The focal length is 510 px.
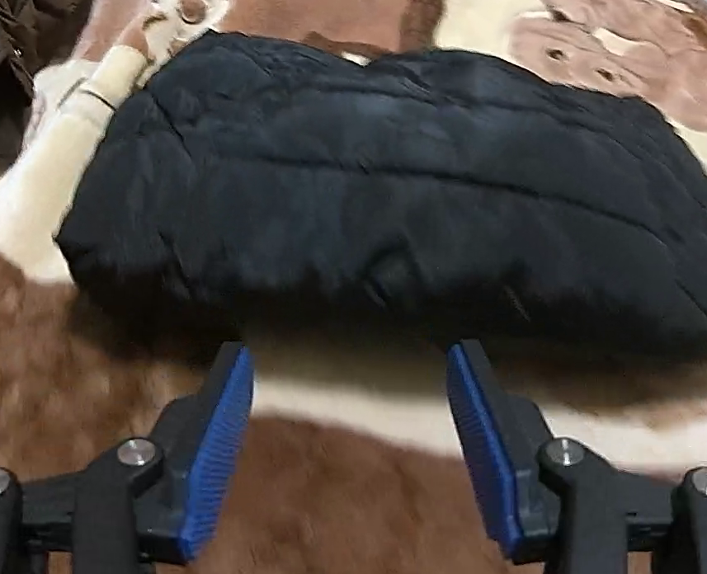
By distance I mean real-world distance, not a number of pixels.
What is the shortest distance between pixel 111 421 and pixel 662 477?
1.188ft

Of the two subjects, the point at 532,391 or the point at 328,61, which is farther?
the point at 328,61

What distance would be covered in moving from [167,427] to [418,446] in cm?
23.5

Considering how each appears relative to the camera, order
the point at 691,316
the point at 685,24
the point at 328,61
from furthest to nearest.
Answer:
the point at 685,24 > the point at 328,61 > the point at 691,316

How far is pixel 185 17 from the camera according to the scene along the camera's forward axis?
0.497 m

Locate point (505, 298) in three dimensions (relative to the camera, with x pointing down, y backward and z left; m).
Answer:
(0.007, -0.273, -0.084)

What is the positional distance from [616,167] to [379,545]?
27.9 cm

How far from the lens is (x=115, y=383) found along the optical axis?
0.294 metres

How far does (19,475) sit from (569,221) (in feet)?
1.163

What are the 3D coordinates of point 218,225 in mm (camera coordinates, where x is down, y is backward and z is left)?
(-33, -270, 74)

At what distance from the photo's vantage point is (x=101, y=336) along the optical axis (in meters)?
0.314

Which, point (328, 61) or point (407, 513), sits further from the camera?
point (328, 61)

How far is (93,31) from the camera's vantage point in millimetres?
503

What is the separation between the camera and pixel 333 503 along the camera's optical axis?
264mm

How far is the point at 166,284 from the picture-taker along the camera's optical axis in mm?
270

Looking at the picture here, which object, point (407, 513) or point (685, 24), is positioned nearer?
point (407, 513)

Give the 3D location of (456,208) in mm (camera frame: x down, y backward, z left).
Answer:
(-43, -274, -57)

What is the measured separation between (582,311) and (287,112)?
22.1 centimetres

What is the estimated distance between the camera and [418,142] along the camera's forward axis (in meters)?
0.292

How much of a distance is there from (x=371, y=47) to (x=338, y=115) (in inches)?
12.51

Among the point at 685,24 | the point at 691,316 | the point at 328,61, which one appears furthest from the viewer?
the point at 685,24

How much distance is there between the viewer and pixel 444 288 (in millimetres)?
269

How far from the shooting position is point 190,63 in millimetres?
352
